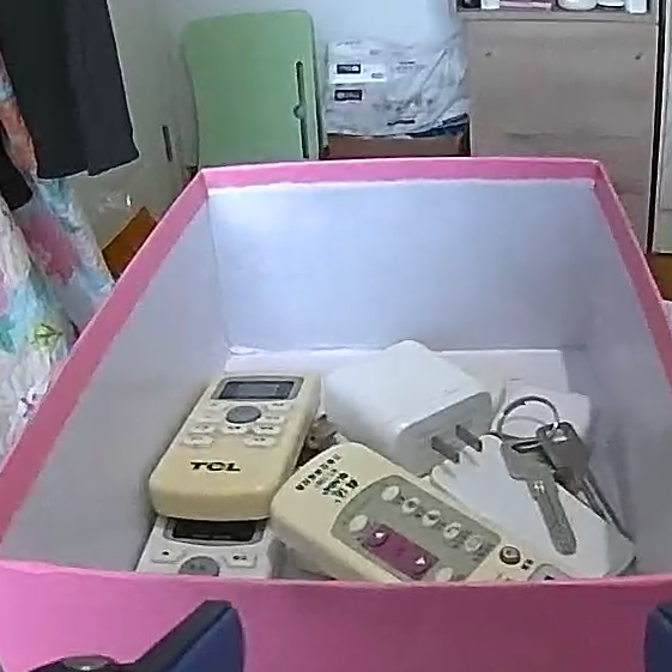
If you flipped this picture across its horizontal axis, on which side of the top remote would the white charger be: left or right? -> right
Excluding the object nearer the right edge of the view, which one remains, the top remote or the white charger? -> the top remote
